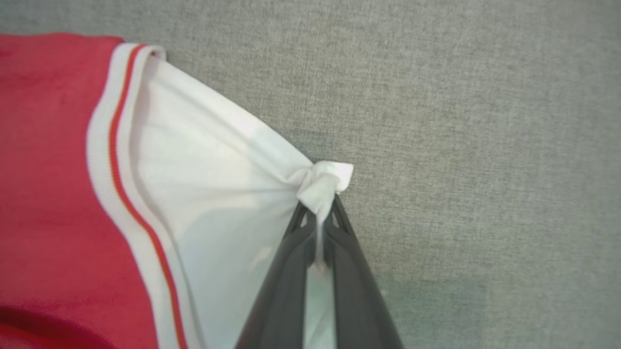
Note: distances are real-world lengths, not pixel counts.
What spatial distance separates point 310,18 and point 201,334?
0.14m

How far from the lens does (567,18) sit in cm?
11.3

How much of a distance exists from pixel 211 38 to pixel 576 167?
184mm

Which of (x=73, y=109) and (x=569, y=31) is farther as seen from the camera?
(x=569, y=31)

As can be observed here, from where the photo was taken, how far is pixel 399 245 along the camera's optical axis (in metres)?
0.11

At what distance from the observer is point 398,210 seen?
0.11 metres

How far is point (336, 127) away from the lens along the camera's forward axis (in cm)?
10.3

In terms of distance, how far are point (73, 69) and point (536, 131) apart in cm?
20.6

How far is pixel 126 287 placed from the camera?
96mm

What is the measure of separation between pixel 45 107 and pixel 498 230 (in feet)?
0.67

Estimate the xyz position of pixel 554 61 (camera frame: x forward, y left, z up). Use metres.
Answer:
(0.112, -0.121, 0.056)

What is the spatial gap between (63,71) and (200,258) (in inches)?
3.70

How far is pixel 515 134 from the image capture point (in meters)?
0.11

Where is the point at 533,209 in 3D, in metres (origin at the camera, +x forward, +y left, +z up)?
(0.112, -0.108, -0.018)

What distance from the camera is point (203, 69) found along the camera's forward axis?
99 mm

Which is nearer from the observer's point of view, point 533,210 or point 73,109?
point 73,109

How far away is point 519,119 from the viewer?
0.11 meters

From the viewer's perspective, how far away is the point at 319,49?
10.3 cm

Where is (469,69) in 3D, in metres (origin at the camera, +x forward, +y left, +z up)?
(0.108, -0.073, 0.048)
